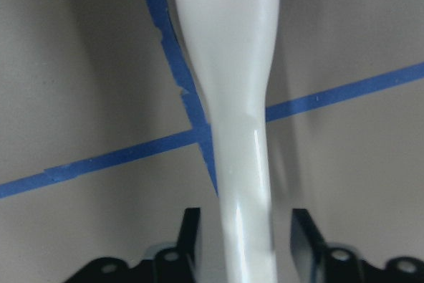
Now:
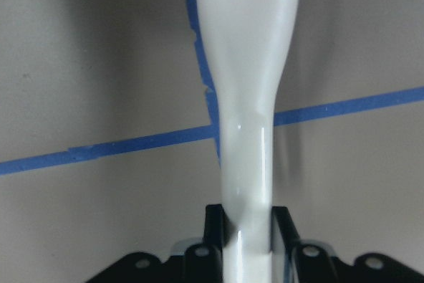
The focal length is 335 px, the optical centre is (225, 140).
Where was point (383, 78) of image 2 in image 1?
[377, 58]
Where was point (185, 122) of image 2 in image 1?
[165, 129]
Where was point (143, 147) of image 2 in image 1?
[123, 160]
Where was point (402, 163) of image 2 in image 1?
[409, 149]
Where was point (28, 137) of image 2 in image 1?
[0, 162]
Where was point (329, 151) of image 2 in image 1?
[326, 144]
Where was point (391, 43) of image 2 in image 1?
[381, 17]
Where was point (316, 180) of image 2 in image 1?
[316, 177]
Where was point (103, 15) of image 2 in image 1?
[57, 22]
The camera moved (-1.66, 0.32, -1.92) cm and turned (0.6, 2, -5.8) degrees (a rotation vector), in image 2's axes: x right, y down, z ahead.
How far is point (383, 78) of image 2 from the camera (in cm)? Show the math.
Match in image 1: (377, 58)
Lens distortion: small
Corrected for the turn = (377, 58) rotated by (-0.6, -2, 5.8) degrees = (370, 78)
Parallax in x = 370 - 383 = -13 px
Pixels from centre = 370 - 225 = 145 px
Depth = (focal length × move right - pixels from centre × move ahead) / parallax = (335 × (-1.66) - 145 × (-1.92)) / (-13) = (-556.1 - (-278.4)) / (-13) = -277.7 / (-13) = 21.4 cm
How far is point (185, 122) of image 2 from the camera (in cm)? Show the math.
Match in image 1: (165, 129)
Lens distortion: small
Corrected for the turn = (165, 129) rotated by (-0.6, -2, 5.8) degrees = (154, 126)
Parallax in x = 154 - 185 = -31 px
Pixels from centre = 154 - 225 = -71 px
Depth = (focal length × move right - pixels from centre × move ahead) / parallax = (335 × (-1.66) - (-71) × (-1.92)) / (-31) = (-556.1 - 136.32) / (-31) = -692.42 / (-31) = 22.3 cm
